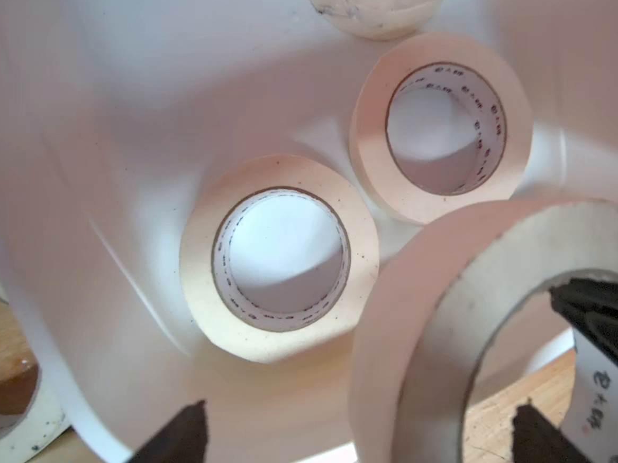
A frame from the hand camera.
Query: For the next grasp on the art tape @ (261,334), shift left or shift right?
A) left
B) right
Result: A
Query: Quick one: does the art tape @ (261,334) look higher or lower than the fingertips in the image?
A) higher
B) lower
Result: A
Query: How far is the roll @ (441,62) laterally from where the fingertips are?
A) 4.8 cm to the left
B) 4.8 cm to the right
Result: B
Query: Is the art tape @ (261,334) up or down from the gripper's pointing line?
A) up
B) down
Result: B
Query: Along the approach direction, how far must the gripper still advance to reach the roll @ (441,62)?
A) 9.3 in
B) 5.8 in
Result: B
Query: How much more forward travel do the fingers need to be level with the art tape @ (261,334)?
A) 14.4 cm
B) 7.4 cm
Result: B
